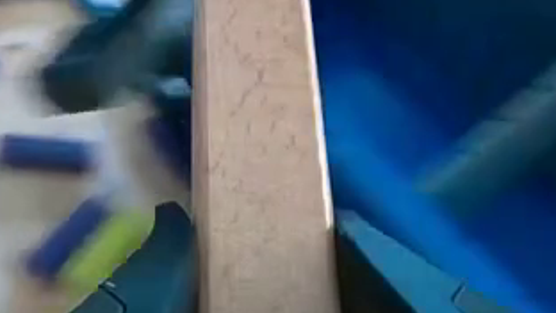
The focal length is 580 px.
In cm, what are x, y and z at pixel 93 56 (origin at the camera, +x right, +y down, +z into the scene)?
(-6.6, -3.6, 19.9)

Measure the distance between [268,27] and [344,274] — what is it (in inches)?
1.94

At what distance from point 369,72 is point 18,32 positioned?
1.085 feet

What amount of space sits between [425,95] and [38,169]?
0.33 meters

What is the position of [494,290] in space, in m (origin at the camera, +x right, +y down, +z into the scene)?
(0.088, 0.055, 0.248)

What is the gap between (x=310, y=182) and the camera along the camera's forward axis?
9.9cm

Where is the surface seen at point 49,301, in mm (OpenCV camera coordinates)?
(-146, 93, 353)

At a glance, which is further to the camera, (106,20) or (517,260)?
(517,260)

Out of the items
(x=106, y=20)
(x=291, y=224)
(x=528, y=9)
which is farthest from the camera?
(x=528, y=9)

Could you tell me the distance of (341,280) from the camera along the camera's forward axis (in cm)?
9.2

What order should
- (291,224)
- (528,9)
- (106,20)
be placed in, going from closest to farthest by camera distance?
(291,224)
(106,20)
(528,9)

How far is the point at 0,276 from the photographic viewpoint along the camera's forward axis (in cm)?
35.2

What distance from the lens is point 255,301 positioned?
0.294 ft

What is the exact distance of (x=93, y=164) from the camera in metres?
0.44

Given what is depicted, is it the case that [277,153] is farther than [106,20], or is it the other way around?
[106,20]

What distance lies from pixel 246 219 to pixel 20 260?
0.32 meters

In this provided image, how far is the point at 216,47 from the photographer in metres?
0.11

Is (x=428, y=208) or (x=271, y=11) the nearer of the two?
(x=271, y=11)

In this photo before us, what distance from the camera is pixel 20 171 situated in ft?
1.35

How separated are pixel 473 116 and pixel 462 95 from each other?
0.02m

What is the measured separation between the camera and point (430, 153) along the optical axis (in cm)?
48.4

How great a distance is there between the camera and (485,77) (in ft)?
1.56

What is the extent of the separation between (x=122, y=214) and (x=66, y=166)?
0.205 feet
